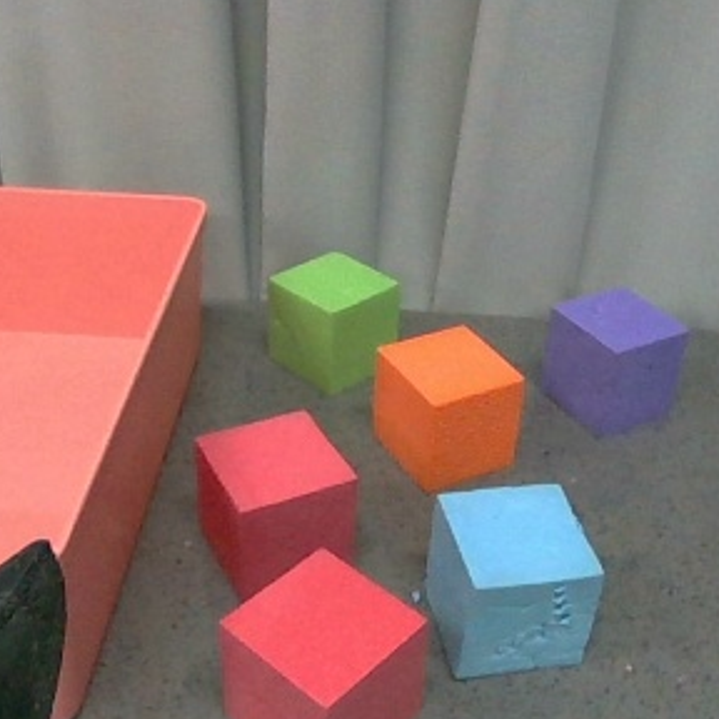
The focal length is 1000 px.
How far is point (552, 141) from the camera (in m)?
0.641
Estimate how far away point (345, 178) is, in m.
0.664
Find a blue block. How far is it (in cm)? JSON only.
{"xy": [513, 565], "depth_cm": 42.2}
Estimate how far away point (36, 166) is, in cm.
67.9
